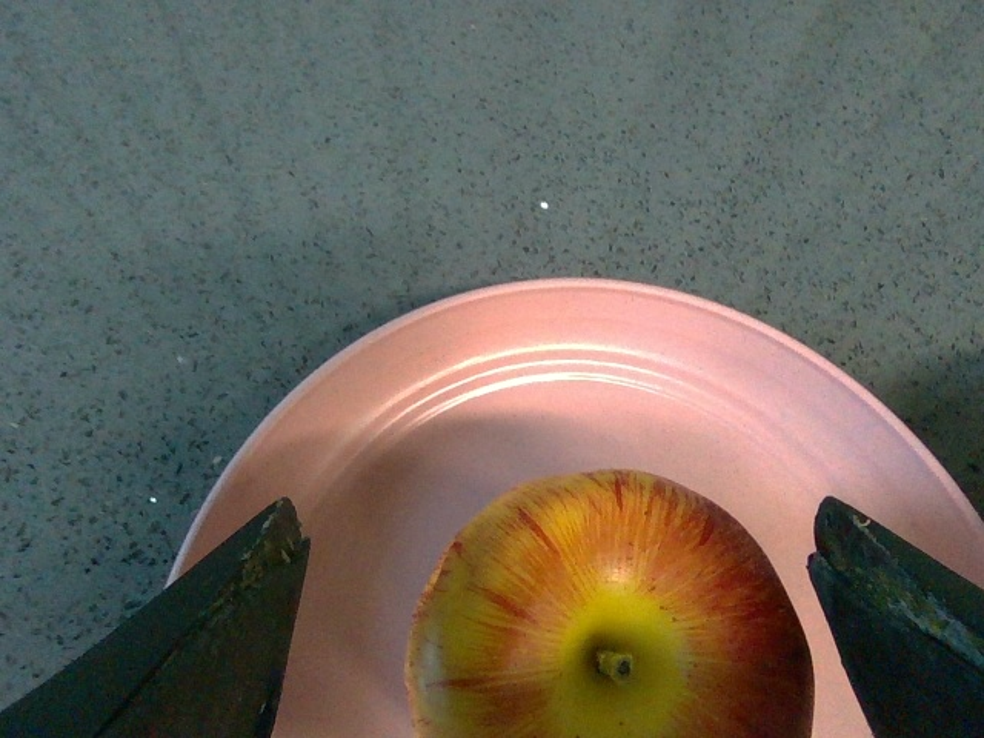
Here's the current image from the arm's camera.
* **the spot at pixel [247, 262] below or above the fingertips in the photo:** above
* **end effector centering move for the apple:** right by 1.1 centimeters and down by 1.4 centimeters
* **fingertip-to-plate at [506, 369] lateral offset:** left by 0.4 centimeters
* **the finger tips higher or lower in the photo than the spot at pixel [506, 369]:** lower
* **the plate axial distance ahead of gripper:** 8.0 centimeters
